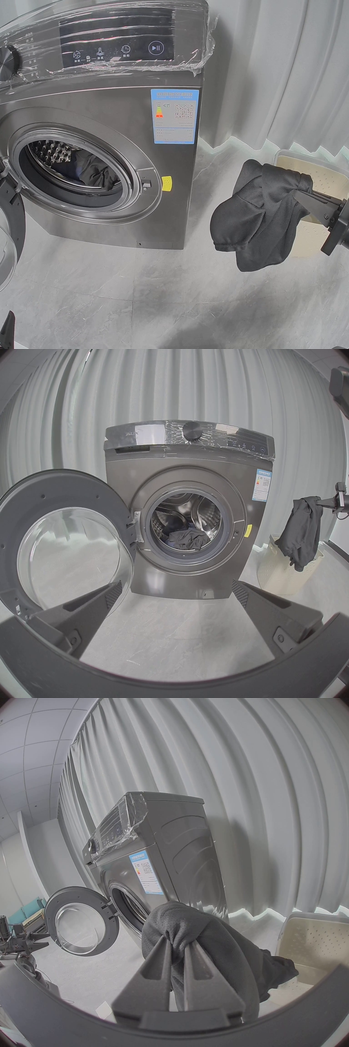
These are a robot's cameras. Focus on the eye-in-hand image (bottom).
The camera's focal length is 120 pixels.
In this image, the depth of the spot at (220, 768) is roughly 19.0 in.
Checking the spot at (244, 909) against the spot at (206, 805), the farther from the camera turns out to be the spot at (244, 909).
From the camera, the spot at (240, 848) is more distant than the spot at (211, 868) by 6.2 in.
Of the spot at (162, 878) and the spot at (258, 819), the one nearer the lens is the spot at (162, 878).
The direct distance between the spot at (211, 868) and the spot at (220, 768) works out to 21.9 in.
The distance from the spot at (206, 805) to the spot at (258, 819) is 12.1 in.
